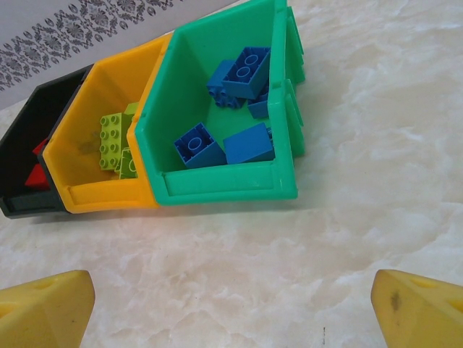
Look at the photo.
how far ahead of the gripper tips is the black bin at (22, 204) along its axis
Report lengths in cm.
21.9
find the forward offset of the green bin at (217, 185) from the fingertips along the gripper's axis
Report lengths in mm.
126
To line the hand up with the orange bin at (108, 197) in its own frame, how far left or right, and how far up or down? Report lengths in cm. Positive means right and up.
-11.7, -6.3
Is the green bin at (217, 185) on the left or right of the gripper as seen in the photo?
left
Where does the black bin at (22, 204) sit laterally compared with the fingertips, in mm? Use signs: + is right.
-249
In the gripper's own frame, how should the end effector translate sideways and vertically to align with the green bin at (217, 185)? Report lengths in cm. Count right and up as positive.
-1.1, -2.9
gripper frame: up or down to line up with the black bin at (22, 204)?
down
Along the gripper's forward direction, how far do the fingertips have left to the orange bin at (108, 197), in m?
0.167
